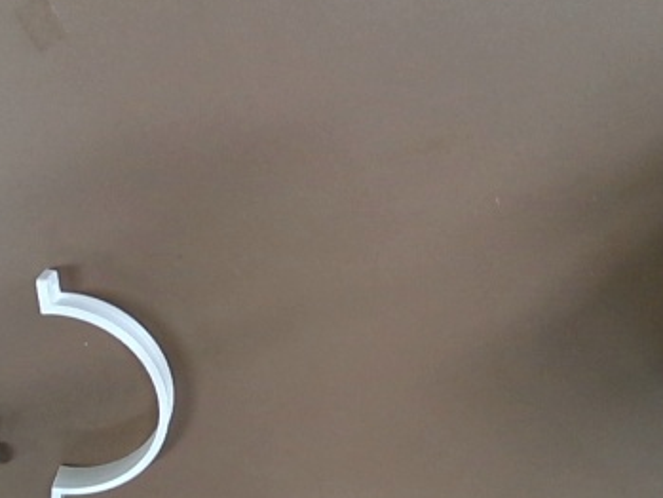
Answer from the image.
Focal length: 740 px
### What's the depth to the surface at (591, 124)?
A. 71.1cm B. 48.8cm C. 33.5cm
B.

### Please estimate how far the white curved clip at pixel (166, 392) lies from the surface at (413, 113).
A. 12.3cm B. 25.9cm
B.

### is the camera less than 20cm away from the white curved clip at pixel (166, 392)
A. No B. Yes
A.

